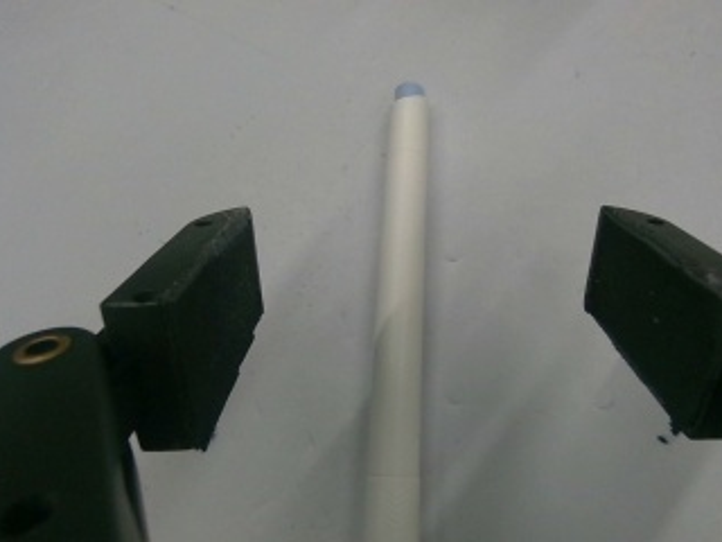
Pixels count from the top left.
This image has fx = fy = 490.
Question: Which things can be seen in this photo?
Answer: A slim pen-like stick, two dark gripper fingers, a pale surface

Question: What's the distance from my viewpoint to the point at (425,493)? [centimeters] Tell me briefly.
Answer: Around 11.9 cm.

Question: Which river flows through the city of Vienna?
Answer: The Danube flows through Vienna.

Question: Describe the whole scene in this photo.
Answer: A slim, white pen-like object with a light blue tip lies on a plain, pale grey surface. The two dark fingers of an open gripper are on either side of it, and soft shadows fall across the surface.

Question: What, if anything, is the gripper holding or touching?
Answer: Nothing; its fingers are open

